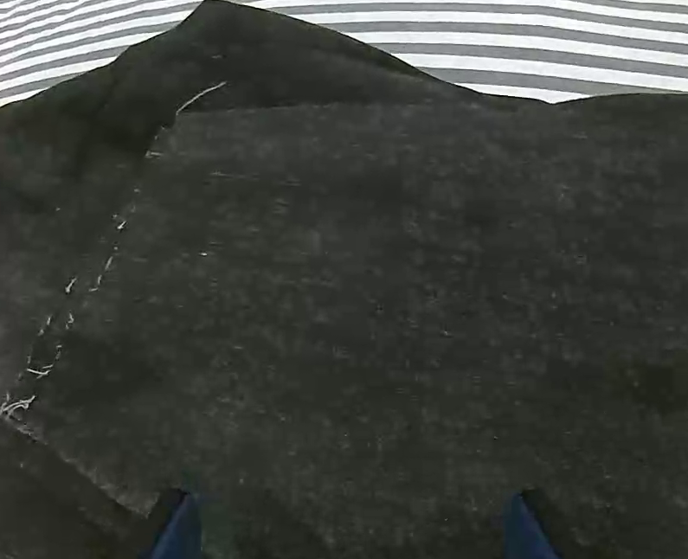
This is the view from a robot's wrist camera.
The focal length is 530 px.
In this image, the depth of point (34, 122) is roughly 23.6 centimeters.
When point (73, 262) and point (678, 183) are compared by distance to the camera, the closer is point (678, 183).
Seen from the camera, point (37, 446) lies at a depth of 15.5 centimeters.
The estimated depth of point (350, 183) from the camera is 18.2 centimeters.
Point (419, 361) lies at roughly 14.6 centimeters from the camera.
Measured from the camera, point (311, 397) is 14.5 centimeters away.
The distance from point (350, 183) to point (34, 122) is 17.9 centimeters.
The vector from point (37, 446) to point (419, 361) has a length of 13.1 centimeters.
